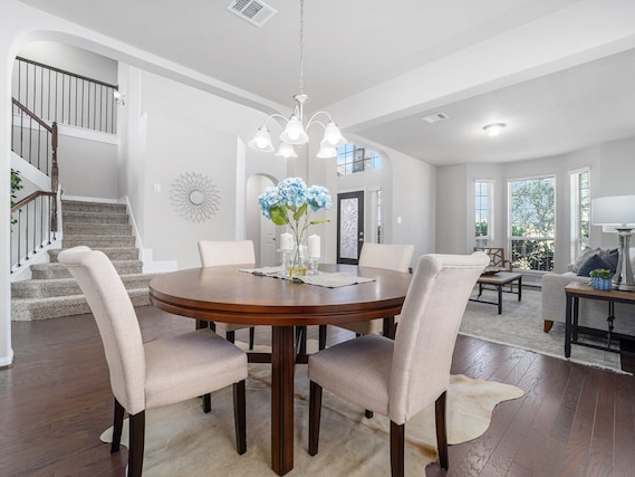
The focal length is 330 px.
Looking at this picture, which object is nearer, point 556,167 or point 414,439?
point 414,439

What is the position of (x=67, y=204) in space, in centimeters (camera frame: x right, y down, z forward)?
(-402, -54, 533)

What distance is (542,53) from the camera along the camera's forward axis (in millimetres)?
2216

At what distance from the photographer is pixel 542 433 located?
157 cm

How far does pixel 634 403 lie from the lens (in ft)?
6.06

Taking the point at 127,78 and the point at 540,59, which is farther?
the point at 127,78

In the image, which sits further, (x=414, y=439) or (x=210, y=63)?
(x=210, y=63)

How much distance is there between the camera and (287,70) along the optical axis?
3.03 metres

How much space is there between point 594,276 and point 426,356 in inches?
93.9

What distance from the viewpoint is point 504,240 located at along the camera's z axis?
6.59m

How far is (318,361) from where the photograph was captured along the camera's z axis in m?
1.35

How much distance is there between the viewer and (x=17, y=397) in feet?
6.21

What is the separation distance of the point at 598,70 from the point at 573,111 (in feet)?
3.45

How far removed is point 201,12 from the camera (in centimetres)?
226

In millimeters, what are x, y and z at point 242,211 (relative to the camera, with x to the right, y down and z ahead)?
(-1392, -501, 6115)

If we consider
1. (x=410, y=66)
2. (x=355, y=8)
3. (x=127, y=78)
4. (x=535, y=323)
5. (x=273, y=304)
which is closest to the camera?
(x=273, y=304)

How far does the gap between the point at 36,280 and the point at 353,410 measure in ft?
13.0

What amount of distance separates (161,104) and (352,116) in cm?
326

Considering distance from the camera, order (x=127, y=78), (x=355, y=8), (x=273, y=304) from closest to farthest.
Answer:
(x=273, y=304) → (x=355, y=8) → (x=127, y=78)

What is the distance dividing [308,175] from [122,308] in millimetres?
3242

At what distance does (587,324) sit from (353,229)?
17.1 ft

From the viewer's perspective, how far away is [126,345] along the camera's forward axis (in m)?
1.12

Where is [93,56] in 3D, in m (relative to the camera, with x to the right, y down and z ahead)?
(-4.62, -3.76, 6.81)
